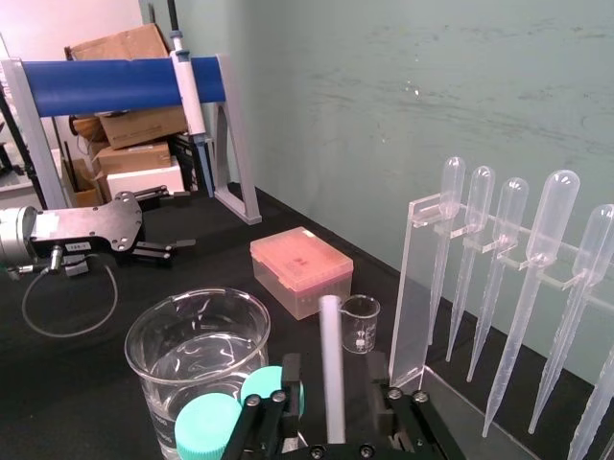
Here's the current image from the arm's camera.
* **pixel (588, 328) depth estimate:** 0.58m.
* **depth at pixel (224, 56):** 0.59m.
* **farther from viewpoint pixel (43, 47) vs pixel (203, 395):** Pixel (43, 47).
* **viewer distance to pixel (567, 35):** 0.51m.
